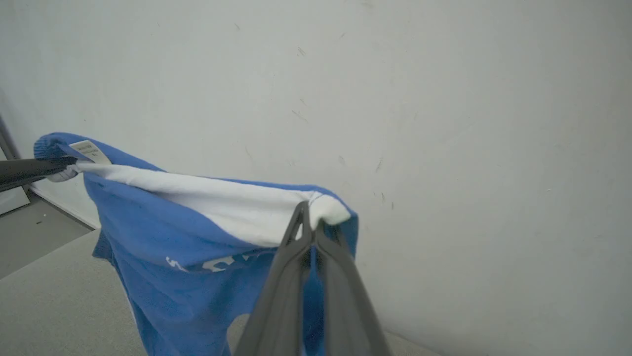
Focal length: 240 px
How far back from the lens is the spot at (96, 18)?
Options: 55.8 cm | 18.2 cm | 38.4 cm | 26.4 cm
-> 55.8 cm
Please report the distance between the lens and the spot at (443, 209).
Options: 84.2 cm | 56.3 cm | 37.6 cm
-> 37.6 cm
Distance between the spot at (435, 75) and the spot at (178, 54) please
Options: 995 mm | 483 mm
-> 483 mm
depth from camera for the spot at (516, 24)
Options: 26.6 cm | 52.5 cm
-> 26.6 cm
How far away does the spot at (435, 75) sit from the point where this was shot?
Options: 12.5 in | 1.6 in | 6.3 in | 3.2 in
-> 12.5 in
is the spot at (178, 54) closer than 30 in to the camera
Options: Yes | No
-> Yes
